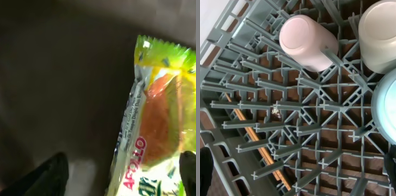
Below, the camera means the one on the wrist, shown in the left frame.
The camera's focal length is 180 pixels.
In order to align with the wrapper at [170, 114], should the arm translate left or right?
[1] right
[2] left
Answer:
1
